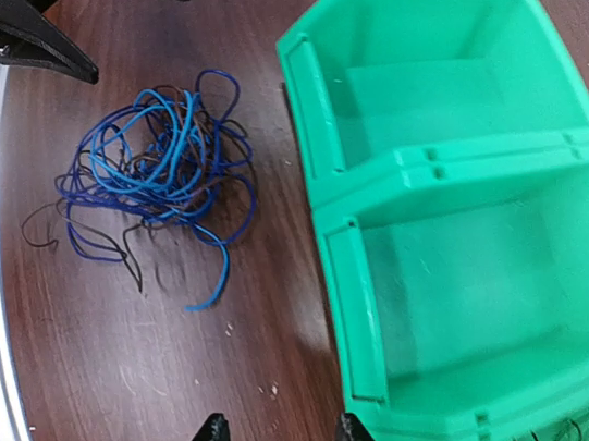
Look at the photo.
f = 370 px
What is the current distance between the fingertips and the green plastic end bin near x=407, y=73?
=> 0.252 m
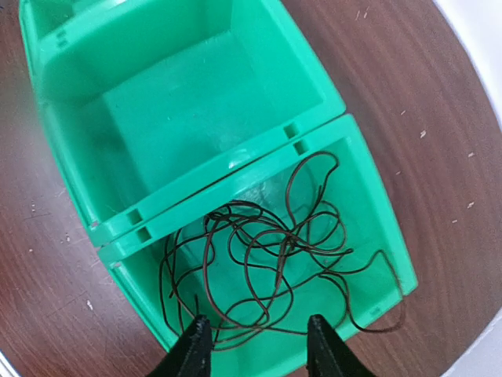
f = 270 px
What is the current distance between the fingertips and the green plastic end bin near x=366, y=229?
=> 0.100 m
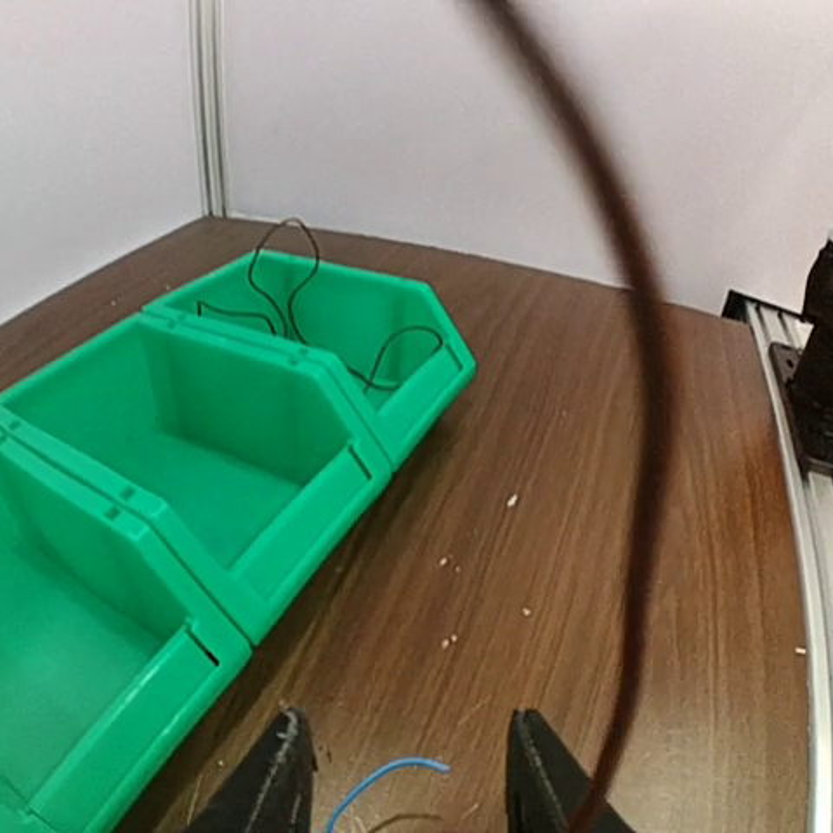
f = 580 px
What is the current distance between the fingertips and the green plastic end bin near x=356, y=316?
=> 0.333 m
